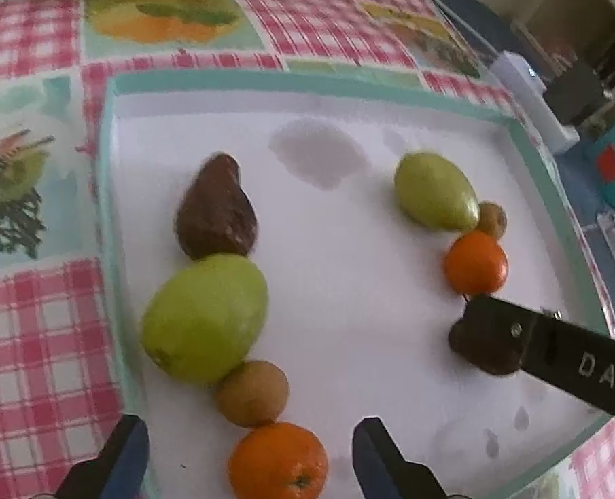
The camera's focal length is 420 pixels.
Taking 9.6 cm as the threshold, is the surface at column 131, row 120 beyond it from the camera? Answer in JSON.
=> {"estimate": true}
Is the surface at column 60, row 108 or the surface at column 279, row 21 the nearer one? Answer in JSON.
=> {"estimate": "surface at column 60, row 108"}
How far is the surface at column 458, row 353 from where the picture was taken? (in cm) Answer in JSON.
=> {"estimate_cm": 20.2}
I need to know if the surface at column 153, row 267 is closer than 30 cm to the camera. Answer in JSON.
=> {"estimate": true}
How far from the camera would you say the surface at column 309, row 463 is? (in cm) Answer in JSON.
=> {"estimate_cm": 12.9}
